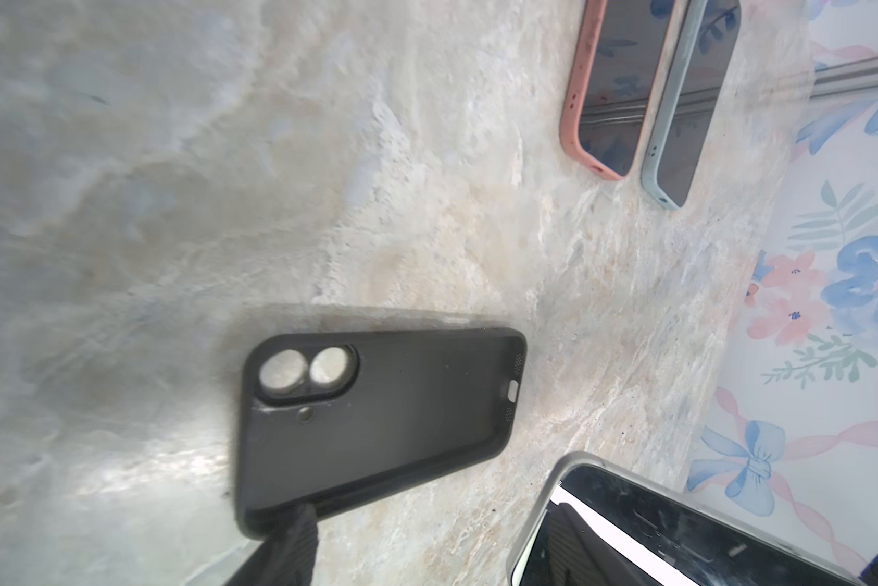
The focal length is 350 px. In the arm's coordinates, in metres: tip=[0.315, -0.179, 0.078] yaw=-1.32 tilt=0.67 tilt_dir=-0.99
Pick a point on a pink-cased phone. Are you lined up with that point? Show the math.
Pink-cased phone: pixel (573, 119)
Spot straight below the gripper: (331, 415)
Offset right in the picture: about 0.138 m
Offset up in the picture: about 0.123 m
Picture right, in the arm's axes = (cos(yaw), sin(yaw)) = (cos(-1.32), sin(-1.32)) = (0.248, -0.969)
Picture up, in the arm's axes = (-sin(yaw), cos(yaw)) = (0.969, 0.248)
Move = offset right * picture right + offset up * picture up = 0.138 * (0.248, -0.969) + 0.123 * (0.969, 0.248) = (0.153, -0.103) m
Target = tip + move = (0.315, -0.179) + (0.153, -0.103) = (0.468, -0.282) m
Distance to move = sqrt(0.153^2 + (-0.103)^2) = 0.184 m
Lined up (within 0.02 m)? 0.184 >= 0.02, so no
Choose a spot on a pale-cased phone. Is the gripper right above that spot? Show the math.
Pale-cased phone: pixel (661, 162)
Spot straight below the gripper: (331, 415)
Offset right in the picture: about 0.253 m
Offset up in the picture: about 0.112 m
Picture right, in the arm's axes = (cos(yaw), sin(yaw)) = (cos(-1.32), sin(-1.32)) = (0.248, -0.969)
Picture up, in the arm's axes = (-sin(yaw), cos(yaw)) = (0.969, 0.248)
Move = offset right * picture right + offset up * picture up = 0.253 * (0.248, -0.969) + 0.112 * (0.969, 0.248) = (0.171, -0.217) m
Target = tip + move = (0.315, -0.179) + (0.171, -0.217) = (0.486, -0.396) m
Distance to move = sqrt(0.171^2 + (-0.217)^2) = 0.276 m
Lined up (within 0.02 m)? 0.276 >= 0.02, so no
